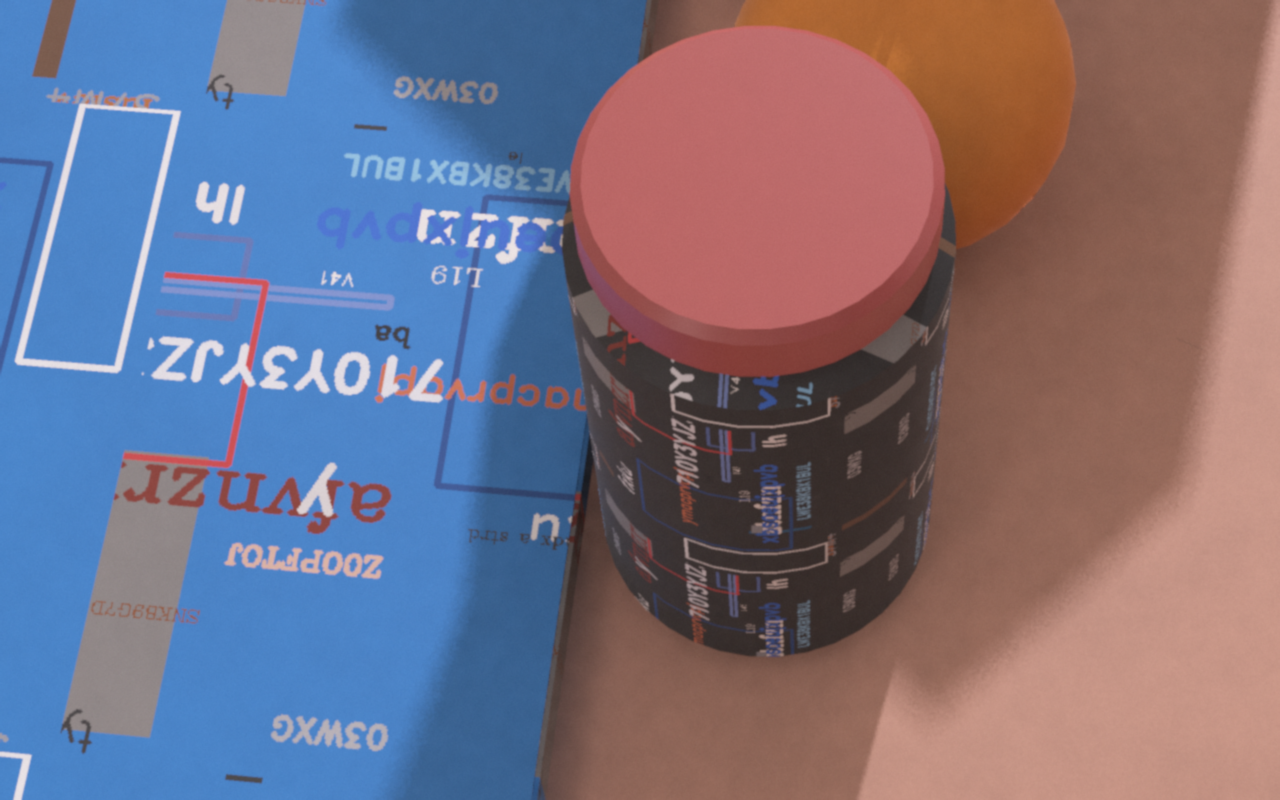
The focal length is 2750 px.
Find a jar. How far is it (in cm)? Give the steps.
Position in the image: (761, 333)
Edge pixels: (580, 369), (949, 312)
Span in pixels = √((949 − 580)² + (369 − 312)²) = 373 px
Physical span ≈ 6.7 cm
Distance from the camera = focal length × physical span / span in pixels = 2750 × 6.7 / 373 = 49.4 cm
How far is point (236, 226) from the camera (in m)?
0.611
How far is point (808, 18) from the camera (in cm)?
56.6
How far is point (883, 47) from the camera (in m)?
0.559
